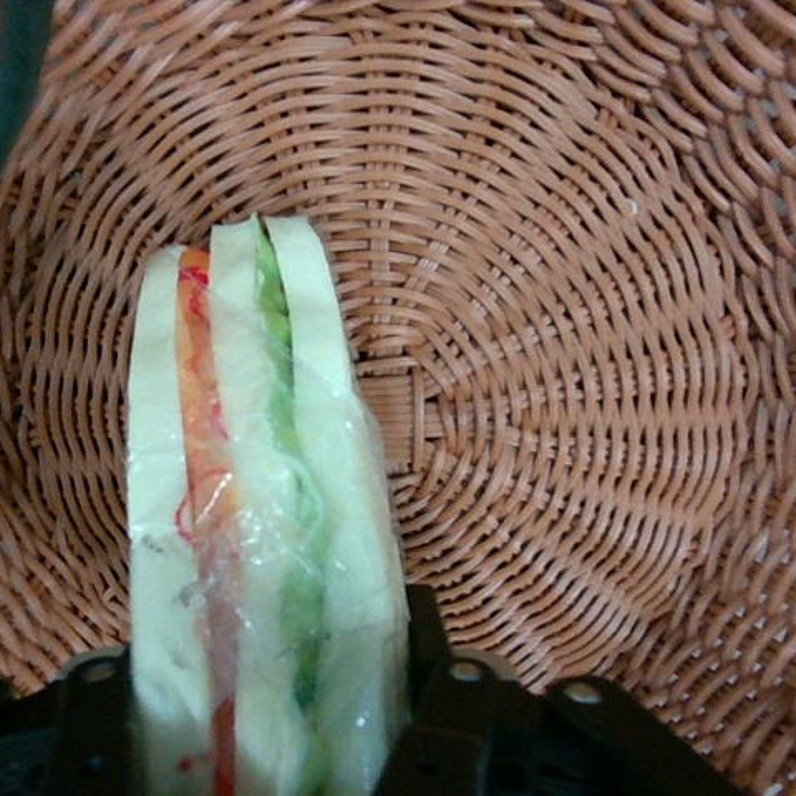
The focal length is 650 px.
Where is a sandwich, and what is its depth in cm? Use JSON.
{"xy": [259, 546], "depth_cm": 11.7}
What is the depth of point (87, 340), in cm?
19.0
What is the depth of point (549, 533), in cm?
18.6
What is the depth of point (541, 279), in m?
0.176
